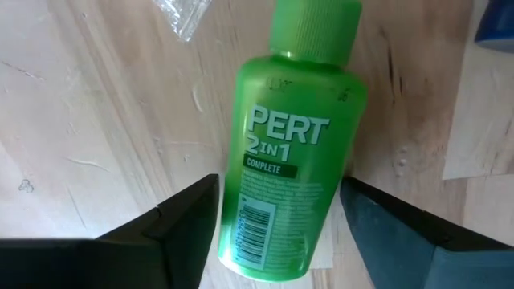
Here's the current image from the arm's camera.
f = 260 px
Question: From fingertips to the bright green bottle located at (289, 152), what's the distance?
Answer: 0.041 metres.

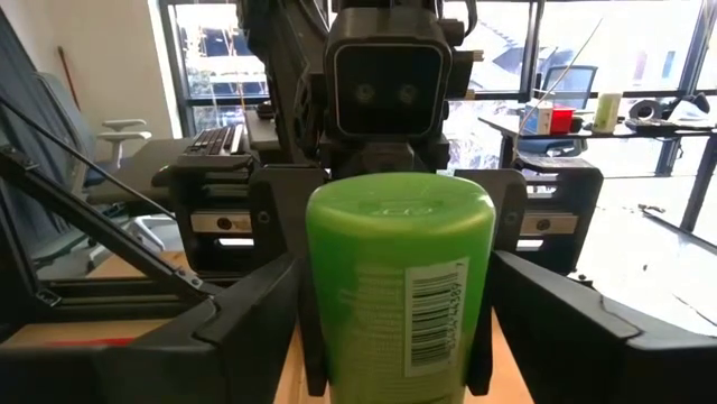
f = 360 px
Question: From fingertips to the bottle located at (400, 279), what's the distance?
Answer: 0.042 metres.

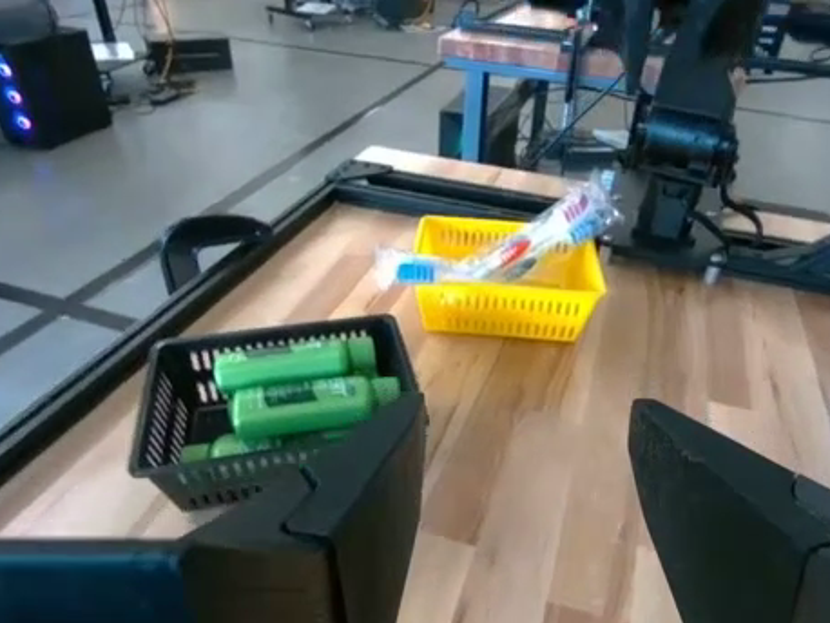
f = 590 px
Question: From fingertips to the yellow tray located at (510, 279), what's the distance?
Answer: 0.380 metres.

